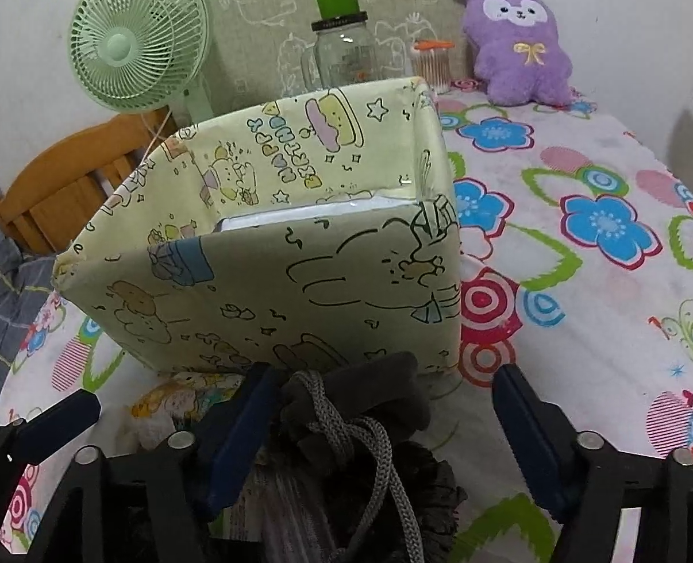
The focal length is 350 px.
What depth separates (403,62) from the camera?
487mm

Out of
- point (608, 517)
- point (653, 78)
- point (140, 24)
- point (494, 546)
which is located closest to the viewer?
point (608, 517)

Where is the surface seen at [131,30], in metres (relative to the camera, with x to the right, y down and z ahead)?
(-0.258, -0.283, 0.273)

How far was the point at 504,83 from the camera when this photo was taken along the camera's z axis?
0.36 metres

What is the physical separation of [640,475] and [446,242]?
0.280 ft

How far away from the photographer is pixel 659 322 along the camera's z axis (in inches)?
5.51

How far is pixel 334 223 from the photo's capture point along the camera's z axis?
0.335ft

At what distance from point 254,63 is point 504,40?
40.4cm

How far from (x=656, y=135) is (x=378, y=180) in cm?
66.8

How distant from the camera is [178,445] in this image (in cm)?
7.1

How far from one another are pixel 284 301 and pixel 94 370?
8.48 inches

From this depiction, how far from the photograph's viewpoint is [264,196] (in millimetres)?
266

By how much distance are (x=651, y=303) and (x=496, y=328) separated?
102 millimetres

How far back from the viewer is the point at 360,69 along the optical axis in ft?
1.25

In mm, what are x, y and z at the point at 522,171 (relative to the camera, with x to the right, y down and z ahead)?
(150, -95, 267)

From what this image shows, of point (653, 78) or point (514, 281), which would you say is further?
point (653, 78)

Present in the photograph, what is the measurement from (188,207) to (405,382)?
0.705ft

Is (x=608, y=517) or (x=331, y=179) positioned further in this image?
(x=331, y=179)

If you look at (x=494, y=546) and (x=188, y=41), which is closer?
(x=494, y=546)

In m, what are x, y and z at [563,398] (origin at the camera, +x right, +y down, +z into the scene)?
(0.099, 0.055, 0.135)

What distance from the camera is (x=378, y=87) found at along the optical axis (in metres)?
0.20

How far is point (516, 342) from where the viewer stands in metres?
0.16

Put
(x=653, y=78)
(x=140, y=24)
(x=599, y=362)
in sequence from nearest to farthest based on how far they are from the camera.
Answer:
(x=599, y=362) < (x=140, y=24) < (x=653, y=78)
